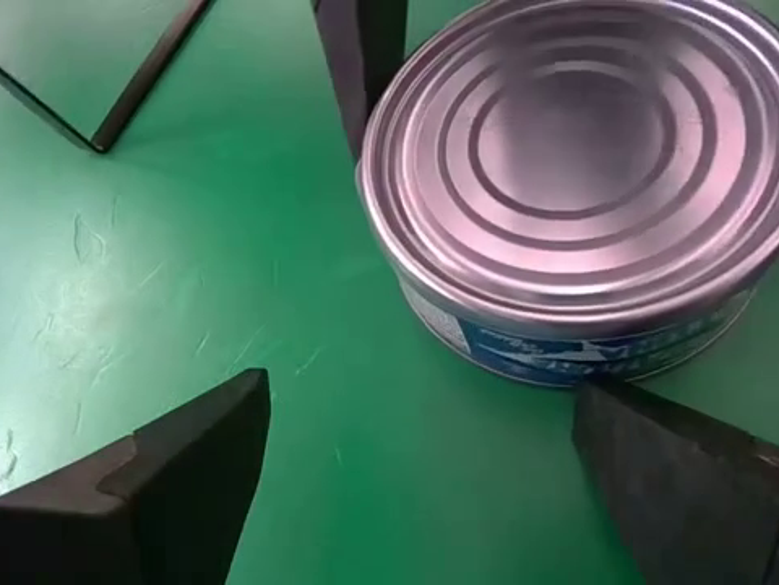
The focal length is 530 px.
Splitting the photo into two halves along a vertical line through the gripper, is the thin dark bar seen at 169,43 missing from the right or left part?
right
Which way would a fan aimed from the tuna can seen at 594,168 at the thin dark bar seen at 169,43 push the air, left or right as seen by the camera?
left
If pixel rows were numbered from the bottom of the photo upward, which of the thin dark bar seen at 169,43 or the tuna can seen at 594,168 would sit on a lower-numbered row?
the tuna can
